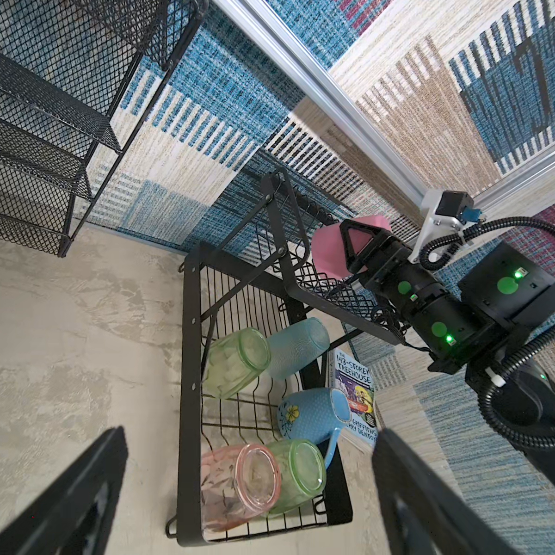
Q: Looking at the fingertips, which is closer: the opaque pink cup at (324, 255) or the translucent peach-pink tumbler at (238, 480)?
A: translucent peach-pink tumbler
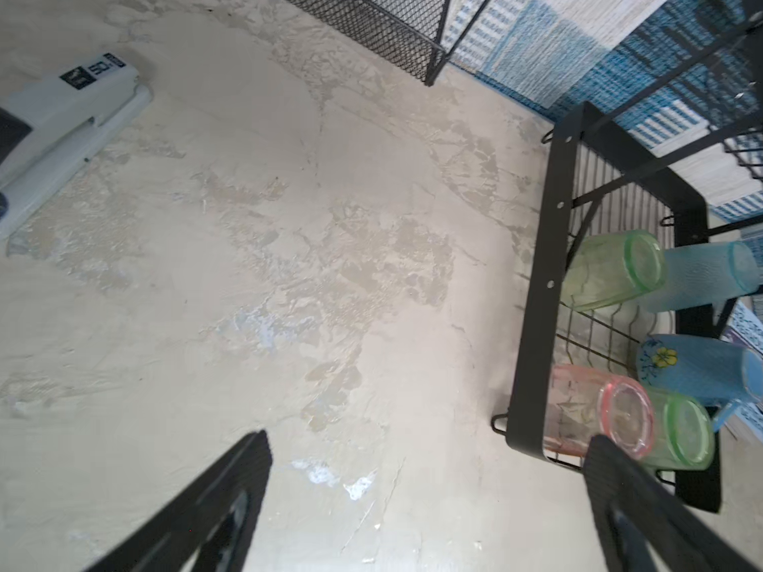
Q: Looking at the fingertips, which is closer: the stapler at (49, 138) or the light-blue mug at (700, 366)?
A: stapler
